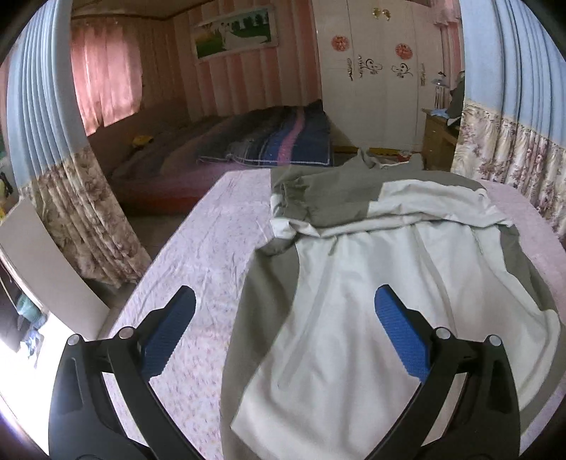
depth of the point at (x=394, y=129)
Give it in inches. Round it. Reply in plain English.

Somewhere near 89 inches.

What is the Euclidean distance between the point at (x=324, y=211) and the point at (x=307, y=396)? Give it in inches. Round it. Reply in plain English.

Around 11 inches, point to point.

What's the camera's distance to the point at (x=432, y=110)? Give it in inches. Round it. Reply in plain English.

It's about 59 inches away.

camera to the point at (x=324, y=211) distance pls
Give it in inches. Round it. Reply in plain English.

Roughly 14 inches.

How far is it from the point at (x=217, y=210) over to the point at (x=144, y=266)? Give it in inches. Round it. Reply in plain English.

41 inches or so.

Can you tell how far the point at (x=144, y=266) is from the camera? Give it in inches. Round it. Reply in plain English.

That's 45 inches.

